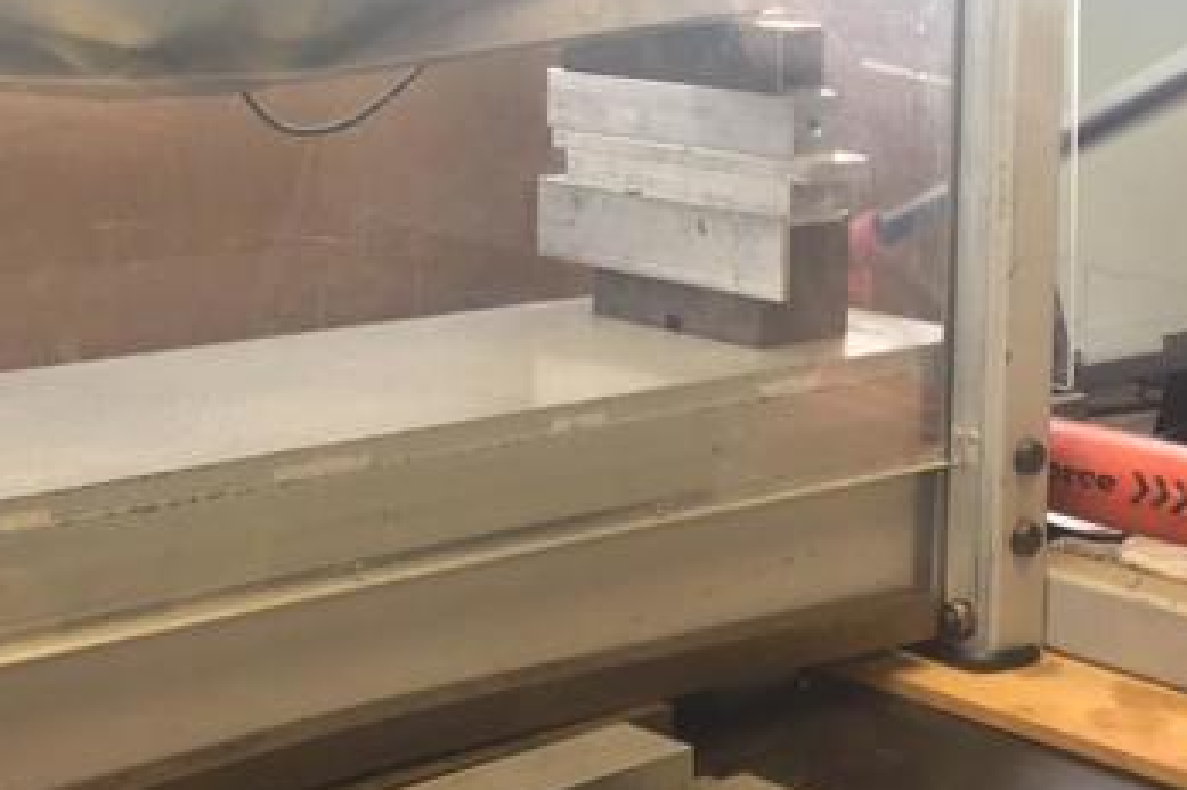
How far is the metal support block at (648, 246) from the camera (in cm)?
143.5
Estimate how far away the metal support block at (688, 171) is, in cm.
142.4
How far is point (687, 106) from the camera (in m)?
1.428
